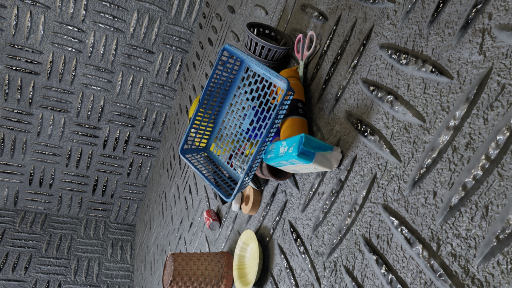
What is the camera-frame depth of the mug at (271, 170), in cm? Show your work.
Edge pixels: (277, 136), (277, 180)
Physical span across the line of sight ≈ 12.6 cm
Span in the image = 180 − 136 = 44 px
Focal length ≈ 370 px
Depth = focal length × physical span ÷ span in the image = 370 × 12.6 ÷ 44 = 106.0 cm
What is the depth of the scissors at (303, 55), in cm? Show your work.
Edge pixels: (315, 33), (299, 76)
Physical span across the line of sight ≈ 13.3 cm
Span in the image = √((315 − 299)² + (76 − 33)²) = 46 px
Depth = focal length × physical span ÷ span in the image = 370 × 13.3 ÷ 46 = 107.0 cm
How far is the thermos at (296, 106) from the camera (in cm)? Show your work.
Edge pixels: (283, 70), (291, 137)
Physical span across the line of sight ≈ 18.6 cm
Span in the image = √((291 − 283)² + (137 − 70)²) = 67 px
Depth = focal length × physical span ÷ span in the image = 370 × 18.6 ÷ 67 = 102.7 cm
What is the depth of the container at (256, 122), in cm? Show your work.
Edge pixels: (242, 122), (280, 122)
Physical span across the line of sight ≈ 11.4 cm
Span in the image = 280 − 242 = 38 px
Depth = focal length × physical span ÷ span in the image = 370 × 11.4 ÷ 38 = 111.0 cm
